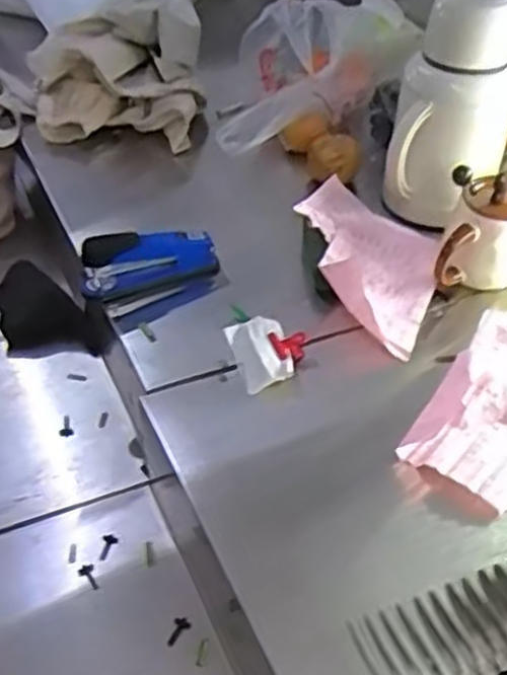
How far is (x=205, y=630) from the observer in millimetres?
698

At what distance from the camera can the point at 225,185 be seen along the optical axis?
1.124 meters

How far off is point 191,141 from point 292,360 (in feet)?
1.577

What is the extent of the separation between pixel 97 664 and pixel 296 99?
715 mm

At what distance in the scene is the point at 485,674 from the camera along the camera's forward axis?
477 millimetres

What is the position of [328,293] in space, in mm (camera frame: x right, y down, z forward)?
(82, -46, 879)

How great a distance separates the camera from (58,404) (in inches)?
36.05

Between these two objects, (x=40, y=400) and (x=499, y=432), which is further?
(x=40, y=400)

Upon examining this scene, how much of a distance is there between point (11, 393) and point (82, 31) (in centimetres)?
57.8

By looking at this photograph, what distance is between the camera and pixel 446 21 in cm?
87.2

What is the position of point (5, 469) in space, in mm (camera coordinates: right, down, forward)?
(-276, 148, 844)

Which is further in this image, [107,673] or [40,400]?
[40,400]

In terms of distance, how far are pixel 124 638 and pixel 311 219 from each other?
48.3cm

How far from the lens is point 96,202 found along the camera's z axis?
113.1 cm

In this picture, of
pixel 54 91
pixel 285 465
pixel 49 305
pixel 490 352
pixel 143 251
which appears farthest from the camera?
pixel 285 465

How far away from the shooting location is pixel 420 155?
3.016 ft

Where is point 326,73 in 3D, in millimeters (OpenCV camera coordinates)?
(91, -328, 1047)

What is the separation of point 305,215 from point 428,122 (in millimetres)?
169

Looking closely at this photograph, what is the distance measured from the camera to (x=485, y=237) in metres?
0.831

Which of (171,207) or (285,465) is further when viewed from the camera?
(285,465)

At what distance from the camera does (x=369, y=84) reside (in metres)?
1.089

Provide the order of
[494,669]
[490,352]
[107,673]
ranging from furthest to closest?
[490,352], [107,673], [494,669]

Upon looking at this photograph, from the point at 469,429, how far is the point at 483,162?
35.9 cm
